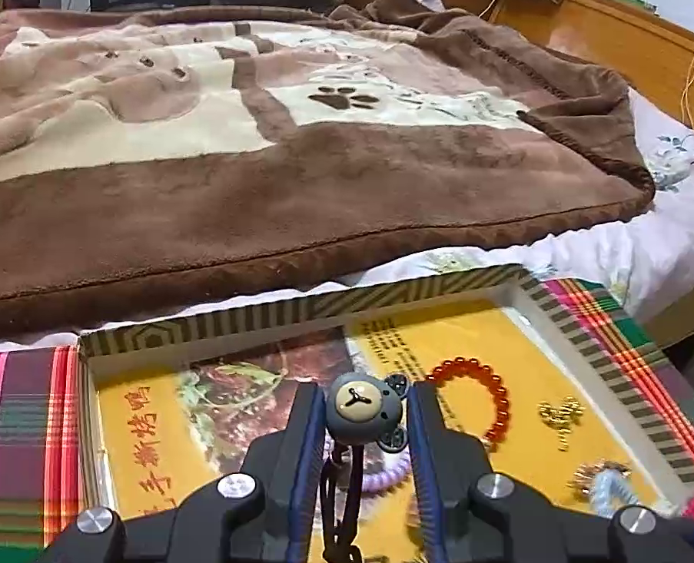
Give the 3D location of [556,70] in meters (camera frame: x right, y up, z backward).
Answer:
(0.596, 0.606, -1.161)

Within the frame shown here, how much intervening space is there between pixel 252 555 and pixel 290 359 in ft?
0.762

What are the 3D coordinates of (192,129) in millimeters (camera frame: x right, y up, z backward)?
(-225, 218, -634)

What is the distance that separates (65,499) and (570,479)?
0.957 ft

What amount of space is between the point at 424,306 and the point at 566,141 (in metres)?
0.764

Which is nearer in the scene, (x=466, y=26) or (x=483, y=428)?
(x=483, y=428)

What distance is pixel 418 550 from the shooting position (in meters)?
0.210

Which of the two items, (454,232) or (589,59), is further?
(589,59)

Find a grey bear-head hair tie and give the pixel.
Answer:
[363, 409]

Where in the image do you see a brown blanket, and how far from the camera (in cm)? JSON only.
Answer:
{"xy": [144, 136], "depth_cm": 59.5}

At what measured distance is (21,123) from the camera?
1.607 ft

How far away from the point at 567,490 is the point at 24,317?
0.415m

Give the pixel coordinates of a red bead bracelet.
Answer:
(470, 378)

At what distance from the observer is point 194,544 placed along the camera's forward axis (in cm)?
6.4

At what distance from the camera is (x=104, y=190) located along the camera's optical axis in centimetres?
47.8

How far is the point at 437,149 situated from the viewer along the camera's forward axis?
29.19 inches

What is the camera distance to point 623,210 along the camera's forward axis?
0.704m

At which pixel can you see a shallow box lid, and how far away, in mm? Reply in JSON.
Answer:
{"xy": [297, 309], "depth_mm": 300}

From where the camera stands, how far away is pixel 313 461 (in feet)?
0.307

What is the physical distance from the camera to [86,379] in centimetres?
23.4

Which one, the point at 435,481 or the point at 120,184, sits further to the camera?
the point at 120,184
